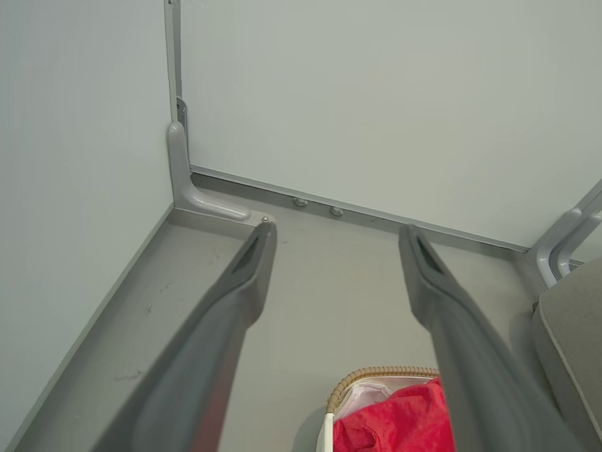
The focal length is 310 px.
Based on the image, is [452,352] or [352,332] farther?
[352,332]

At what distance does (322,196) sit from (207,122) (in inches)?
12.18

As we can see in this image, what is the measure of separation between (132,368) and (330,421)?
0.33 meters

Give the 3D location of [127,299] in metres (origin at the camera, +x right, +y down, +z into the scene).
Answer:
(-0.309, 0.131, 0.575)

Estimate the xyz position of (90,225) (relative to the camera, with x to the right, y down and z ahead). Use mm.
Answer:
(-263, -1, 402)

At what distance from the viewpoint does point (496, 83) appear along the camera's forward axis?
532 millimetres

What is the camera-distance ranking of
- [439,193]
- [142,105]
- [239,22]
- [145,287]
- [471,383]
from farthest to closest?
[439,193]
[145,287]
[239,22]
[142,105]
[471,383]

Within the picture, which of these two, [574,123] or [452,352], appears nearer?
[452,352]

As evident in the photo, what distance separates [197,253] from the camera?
0.67 meters

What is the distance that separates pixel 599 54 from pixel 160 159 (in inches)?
31.60

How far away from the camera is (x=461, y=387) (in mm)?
62

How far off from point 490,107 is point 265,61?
446 millimetres

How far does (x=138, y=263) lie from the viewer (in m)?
0.63

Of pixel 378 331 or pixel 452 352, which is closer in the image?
pixel 452 352

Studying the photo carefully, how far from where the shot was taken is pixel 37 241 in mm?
321

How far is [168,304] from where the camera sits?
58.2cm

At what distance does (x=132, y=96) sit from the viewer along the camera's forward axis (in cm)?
41.0

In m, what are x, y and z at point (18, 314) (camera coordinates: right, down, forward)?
(-0.282, 0.088, 0.320)

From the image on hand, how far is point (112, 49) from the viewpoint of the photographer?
0.35m

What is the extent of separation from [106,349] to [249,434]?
264mm

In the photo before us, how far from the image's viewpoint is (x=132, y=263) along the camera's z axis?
53.8 cm

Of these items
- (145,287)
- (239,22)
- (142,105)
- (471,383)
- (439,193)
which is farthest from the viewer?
(439,193)

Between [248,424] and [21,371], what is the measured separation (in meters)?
0.29
